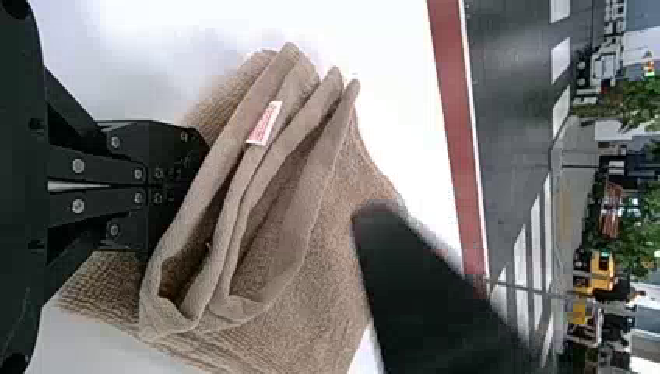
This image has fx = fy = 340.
Given 5m, is the surface at (503, 91) nearer the camera than that? (yes/no) yes
Compute the depth of the surface at (441, 41) in camera coordinates. Roughly is fine. 2.3m
What's the distance from my viewpoint to the surface at (517, 22)? Roughly is fine. 3.8m
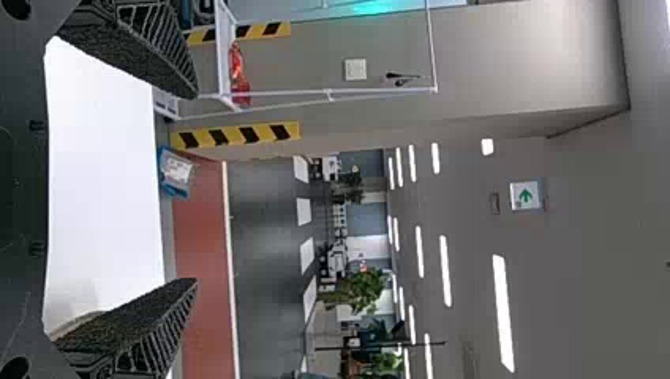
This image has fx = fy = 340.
Given 2m, is the surface at (588, 262) nearer the camera than that? (yes/no) no
Compute the depth of the surface at (201, 270) in camera coordinates. Roughly is fine. 2.4m
What's the distance from my viewpoint to the surface at (368, 73)? Roughly is fine. 2.0m
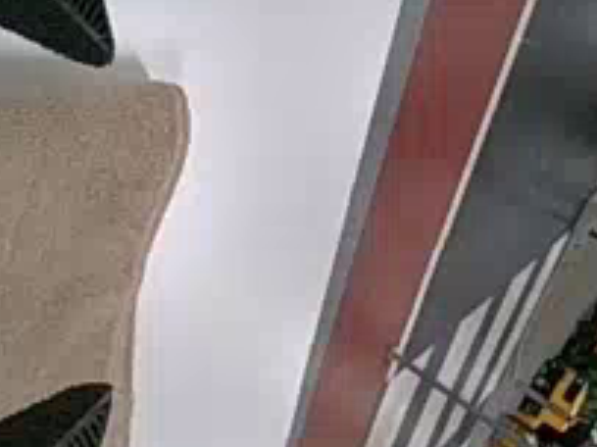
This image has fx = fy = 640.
Given 20m, is the surface at (563, 404) nearer the camera than that? (yes/no) yes
Compute the depth of the surface at (383, 86) in camera coordinates. Roughly is fine. 2.1m
What's the distance from my viewpoint to the surface at (551, 430)? Roughly is fine. 9.3m
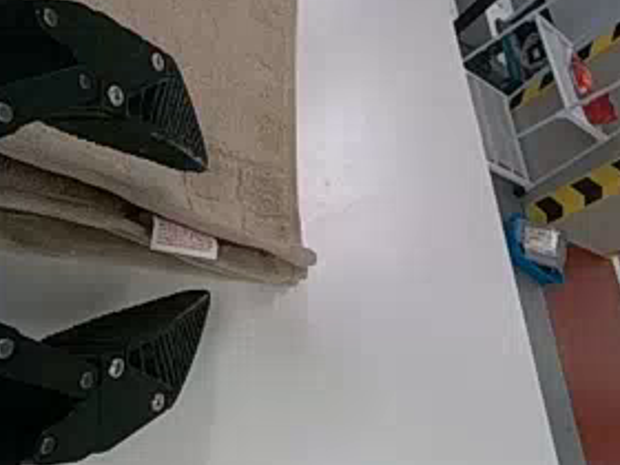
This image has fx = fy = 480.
Given 5.1m, is the surface at (539, 182) nearer the camera than that? (yes/no) yes
Compute the depth of the surface at (264, 450) in camera coordinates. Roughly is fine. 0.2m
What's the distance from my viewpoint to the surface at (133, 249)? Roughly is fine. 0.2m
